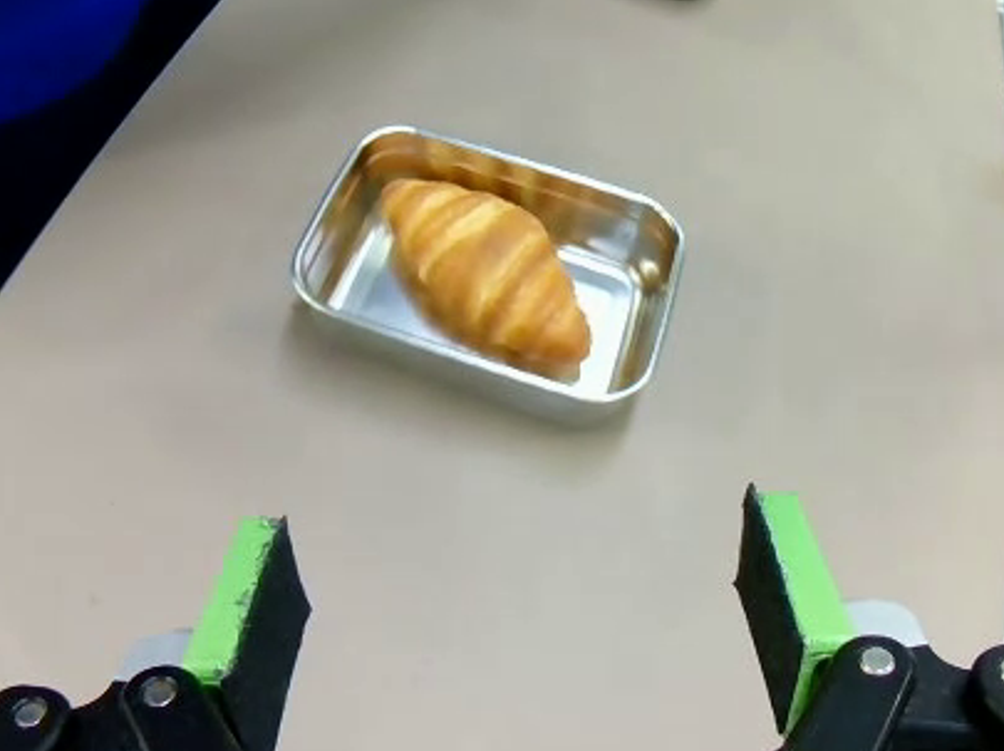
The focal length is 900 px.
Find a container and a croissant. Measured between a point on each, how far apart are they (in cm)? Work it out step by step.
Container: pixel (618, 244), depth ≈ 51.0 cm
Croissant: pixel (477, 256), depth ≈ 46.7 cm
Difference in the image plane ≈ 8.0 cm
Depth difference = 51.0 - 46.7 = 4.3 cm
Straight-line distance = √(difference in the image plane² + depth difference²) = √(8.0² + 4.3²) = 9.1 cm
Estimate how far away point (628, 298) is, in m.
0.511
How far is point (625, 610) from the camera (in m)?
0.412
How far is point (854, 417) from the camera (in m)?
0.482
